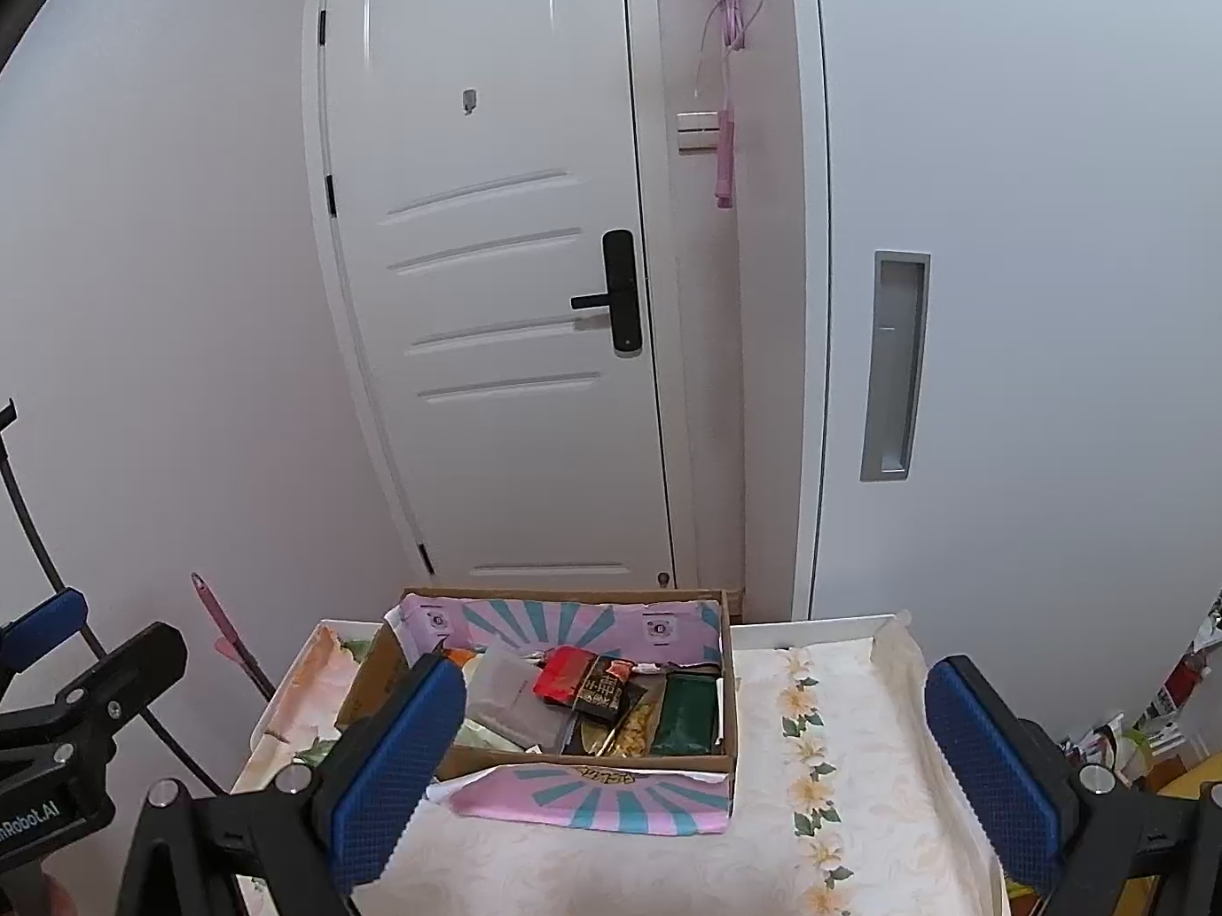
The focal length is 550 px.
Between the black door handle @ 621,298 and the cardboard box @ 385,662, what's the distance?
approx. 915 millimeters

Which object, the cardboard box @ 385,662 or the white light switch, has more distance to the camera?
the white light switch

